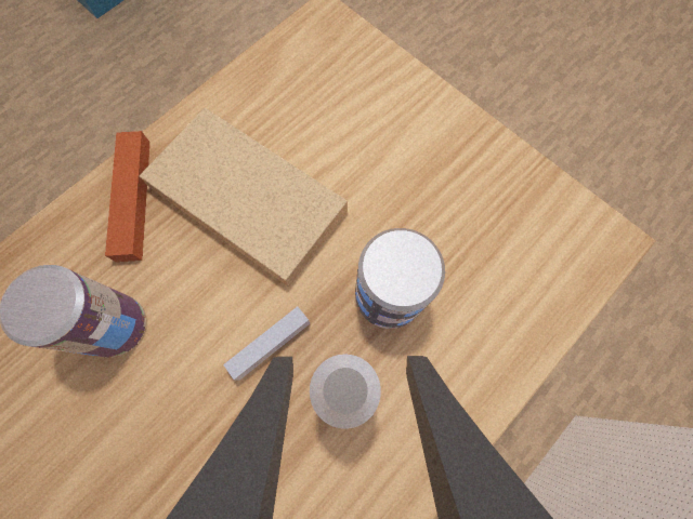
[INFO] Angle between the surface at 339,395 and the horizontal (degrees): 0
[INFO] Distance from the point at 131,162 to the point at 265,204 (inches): 6.5
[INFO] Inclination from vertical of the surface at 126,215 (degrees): 90
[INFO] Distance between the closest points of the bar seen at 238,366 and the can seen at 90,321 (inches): 3.8
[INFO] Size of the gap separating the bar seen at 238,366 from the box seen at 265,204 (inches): 1.1
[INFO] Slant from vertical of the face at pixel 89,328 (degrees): 0
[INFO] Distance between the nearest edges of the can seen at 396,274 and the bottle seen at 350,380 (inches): 1.8
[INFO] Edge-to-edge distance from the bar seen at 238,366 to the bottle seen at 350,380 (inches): 1.9
